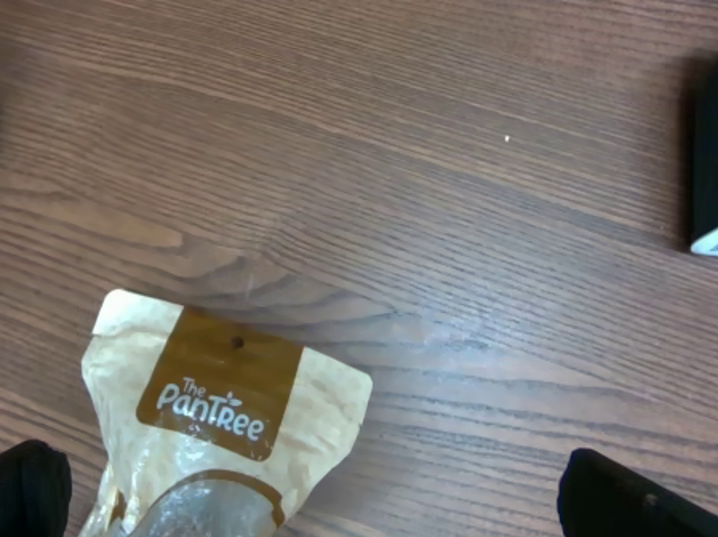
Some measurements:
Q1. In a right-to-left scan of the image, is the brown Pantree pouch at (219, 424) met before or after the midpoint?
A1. After.

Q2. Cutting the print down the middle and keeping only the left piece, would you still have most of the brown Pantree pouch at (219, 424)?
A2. Yes.

